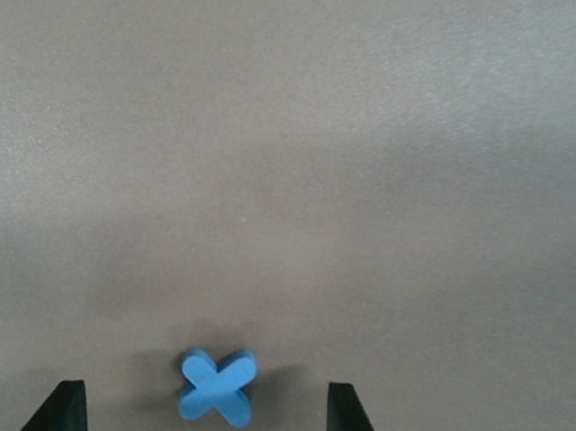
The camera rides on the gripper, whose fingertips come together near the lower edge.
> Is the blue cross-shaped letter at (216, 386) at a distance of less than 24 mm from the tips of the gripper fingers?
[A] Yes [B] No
A
